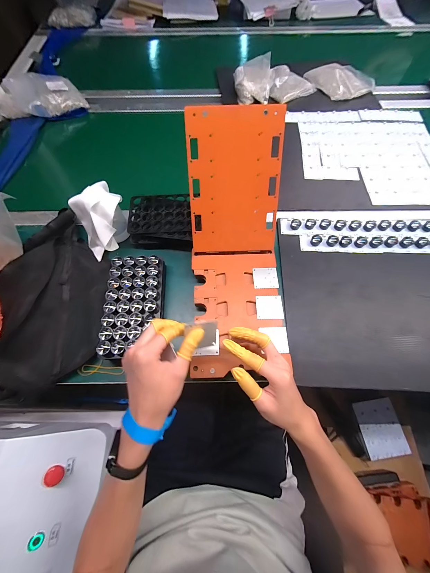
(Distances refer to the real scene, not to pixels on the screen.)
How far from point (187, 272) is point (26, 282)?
30.8cm

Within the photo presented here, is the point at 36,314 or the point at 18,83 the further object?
the point at 18,83

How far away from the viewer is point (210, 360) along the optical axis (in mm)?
368

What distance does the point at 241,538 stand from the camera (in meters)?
0.359

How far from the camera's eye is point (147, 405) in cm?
25.9

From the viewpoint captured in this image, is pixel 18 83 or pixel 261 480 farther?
pixel 18 83

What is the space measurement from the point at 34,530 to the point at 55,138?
976 mm

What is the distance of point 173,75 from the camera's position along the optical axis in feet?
3.329

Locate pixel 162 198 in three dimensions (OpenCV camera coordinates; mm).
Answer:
(-117, -196, 484)

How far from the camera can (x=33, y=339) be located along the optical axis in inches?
15.26

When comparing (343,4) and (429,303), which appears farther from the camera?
(343,4)

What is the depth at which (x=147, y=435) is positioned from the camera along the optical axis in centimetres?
26.5

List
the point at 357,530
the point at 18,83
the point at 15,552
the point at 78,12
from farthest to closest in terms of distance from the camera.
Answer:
the point at 78,12
the point at 18,83
the point at 15,552
the point at 357,530

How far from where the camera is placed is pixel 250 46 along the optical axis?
37.76 inches

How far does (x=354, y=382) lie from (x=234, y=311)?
0.238 metres

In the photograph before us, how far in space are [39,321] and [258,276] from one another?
1.372ft

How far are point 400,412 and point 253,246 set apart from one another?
0.862 meters

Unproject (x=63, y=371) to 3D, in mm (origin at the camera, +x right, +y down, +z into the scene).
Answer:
(-266, 150, 382)

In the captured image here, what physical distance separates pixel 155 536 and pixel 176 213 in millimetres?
605

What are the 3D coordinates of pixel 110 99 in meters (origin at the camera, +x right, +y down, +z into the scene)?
(-0.328, -0.589, 0.683)

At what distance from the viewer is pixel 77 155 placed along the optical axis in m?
0.772

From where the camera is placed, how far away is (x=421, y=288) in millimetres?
441

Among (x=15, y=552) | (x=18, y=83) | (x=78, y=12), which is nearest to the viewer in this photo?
(x=15, y=552)
